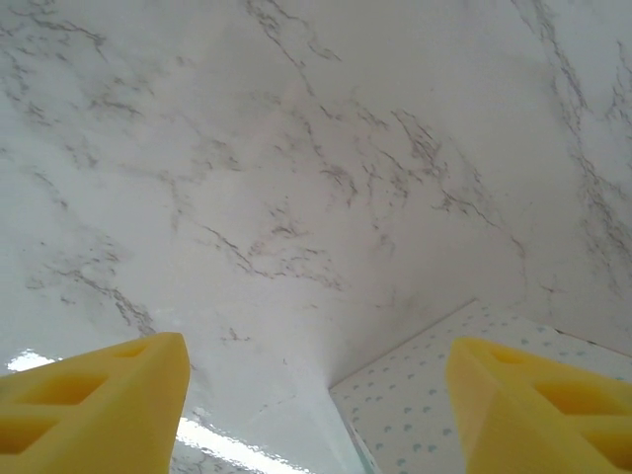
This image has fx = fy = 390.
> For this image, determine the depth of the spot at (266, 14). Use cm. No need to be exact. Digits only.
20
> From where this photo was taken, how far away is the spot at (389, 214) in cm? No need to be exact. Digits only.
23
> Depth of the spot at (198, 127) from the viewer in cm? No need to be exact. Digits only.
19
